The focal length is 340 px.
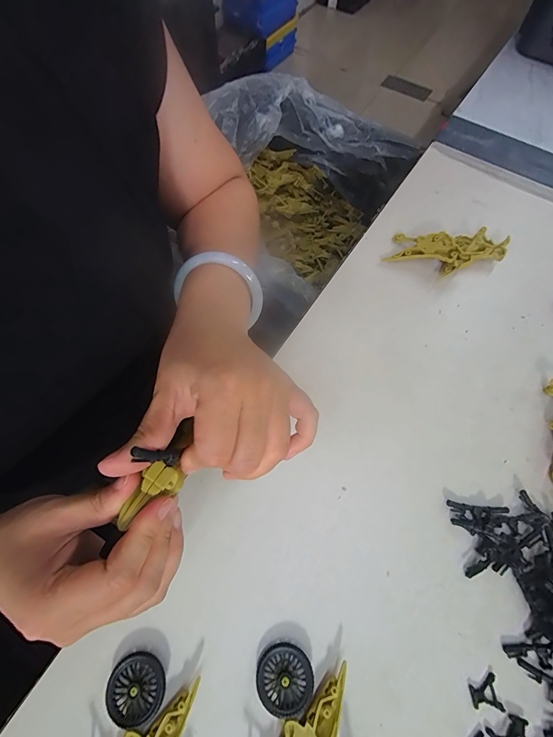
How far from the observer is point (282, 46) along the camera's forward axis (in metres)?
1.869

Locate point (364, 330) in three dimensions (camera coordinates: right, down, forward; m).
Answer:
(0.091, -0.039, 0.351)

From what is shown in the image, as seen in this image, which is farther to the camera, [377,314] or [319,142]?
[319,142]

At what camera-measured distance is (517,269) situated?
1.295 ft

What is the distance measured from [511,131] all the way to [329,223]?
0.372 m

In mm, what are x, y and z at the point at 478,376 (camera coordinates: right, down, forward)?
(198, 8, 332)

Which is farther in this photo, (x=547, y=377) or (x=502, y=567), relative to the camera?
(x=547, y=377)

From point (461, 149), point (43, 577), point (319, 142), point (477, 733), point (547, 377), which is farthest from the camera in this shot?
point (319, 142)

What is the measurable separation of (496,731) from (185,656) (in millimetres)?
214

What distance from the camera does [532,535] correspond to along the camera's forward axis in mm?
268

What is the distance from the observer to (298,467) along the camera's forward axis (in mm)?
293

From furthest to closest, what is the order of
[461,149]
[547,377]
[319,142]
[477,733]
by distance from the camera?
[319,142], [461,149], [547,377], [477,733]

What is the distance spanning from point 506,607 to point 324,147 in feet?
2.627

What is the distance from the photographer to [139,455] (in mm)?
163

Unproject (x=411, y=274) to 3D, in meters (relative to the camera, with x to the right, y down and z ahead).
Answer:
(0.156, -0.108, 0.390)

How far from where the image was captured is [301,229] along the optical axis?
29.16 inches

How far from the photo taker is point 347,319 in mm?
354

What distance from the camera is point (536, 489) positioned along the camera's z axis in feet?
0.943

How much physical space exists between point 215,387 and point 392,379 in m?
0.219

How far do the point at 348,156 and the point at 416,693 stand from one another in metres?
0.818

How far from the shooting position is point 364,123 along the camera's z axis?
642mm

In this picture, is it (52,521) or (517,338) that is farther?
(517,338)

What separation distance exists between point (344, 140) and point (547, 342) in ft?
1.751
